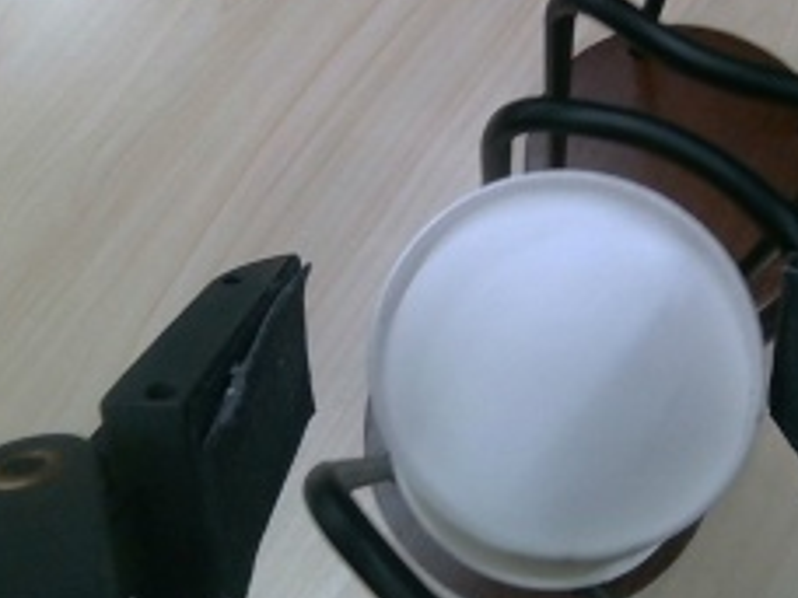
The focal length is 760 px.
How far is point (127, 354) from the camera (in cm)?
25.4
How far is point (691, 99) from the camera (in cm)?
26.2
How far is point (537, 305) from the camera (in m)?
0.09
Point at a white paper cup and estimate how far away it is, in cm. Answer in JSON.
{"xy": [568, 344], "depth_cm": 8.7}
